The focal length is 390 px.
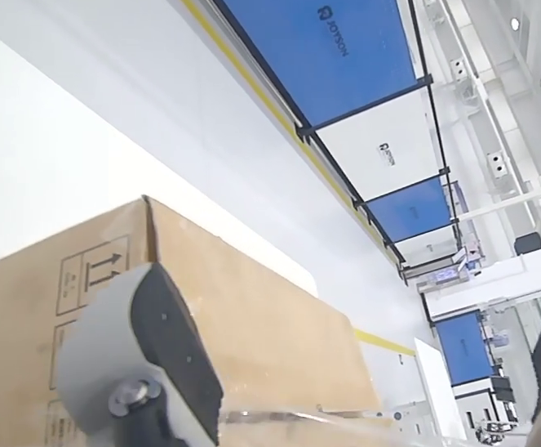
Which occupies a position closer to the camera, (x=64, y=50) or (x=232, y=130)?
(x=64, y=50)

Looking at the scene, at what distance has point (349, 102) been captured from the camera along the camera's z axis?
3075 mm

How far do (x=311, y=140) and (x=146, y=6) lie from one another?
172.0 centimetres

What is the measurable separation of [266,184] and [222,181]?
1.616 feet

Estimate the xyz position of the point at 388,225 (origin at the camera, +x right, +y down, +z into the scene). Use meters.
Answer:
(1.468, 0.002, 4.769)

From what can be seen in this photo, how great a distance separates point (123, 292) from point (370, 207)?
14.543ft

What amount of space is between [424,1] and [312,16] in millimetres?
5508

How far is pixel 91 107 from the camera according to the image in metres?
1.431

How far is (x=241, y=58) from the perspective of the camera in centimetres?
271.0

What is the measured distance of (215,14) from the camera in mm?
2507

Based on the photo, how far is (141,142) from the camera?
1587 millimetres

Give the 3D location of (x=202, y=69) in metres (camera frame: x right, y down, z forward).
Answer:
(-0.335, -0.784, 2.230)

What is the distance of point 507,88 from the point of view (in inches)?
251.91

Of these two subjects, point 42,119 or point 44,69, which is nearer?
point 42,119

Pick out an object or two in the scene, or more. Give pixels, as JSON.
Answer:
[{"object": "tape", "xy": [323, 418]}]

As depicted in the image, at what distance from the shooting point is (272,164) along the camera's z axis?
8.697 feet

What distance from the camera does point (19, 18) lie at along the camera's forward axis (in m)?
1.288

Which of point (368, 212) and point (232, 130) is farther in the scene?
point (368, 212)
